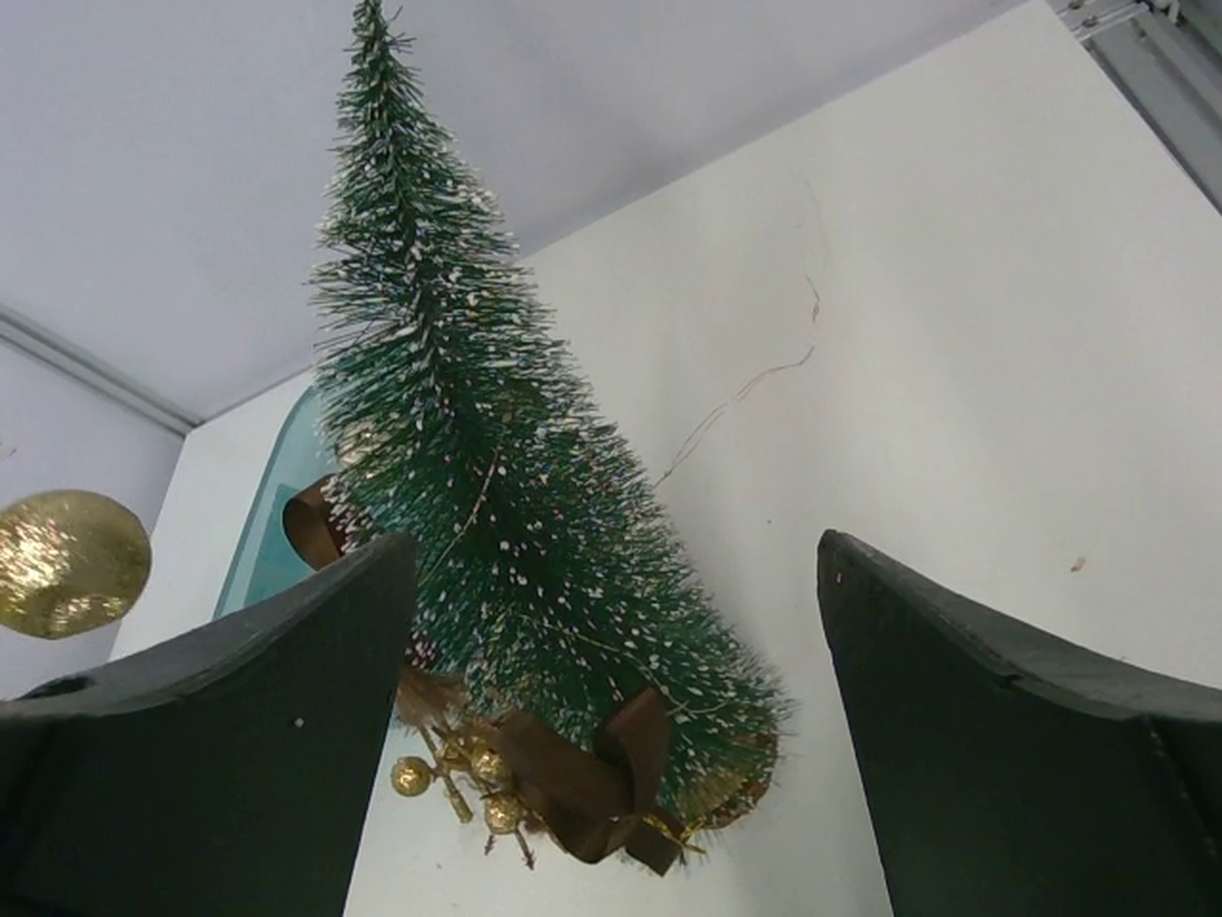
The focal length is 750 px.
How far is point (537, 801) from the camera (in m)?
0.243
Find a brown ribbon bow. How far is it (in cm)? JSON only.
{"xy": [596, 801], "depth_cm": 23.4}
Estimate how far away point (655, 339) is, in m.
0.644
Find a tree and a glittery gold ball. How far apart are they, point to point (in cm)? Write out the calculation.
Tree: at (562, 597), depth ≈ 22.5 cm
Glittery gold ball: at (503, 810), depth ≈ 24.3 cm
Offset across the image ≈ 7.7 cm
Depth offset = 24.3 - 22.5 = 1.8 cm
Straight-line distance = sqrt(offset across the image^2 + depth offset^2) = sqrt(7.7^2 + 1.8^2) = 7.9 cm
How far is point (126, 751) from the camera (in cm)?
6.3
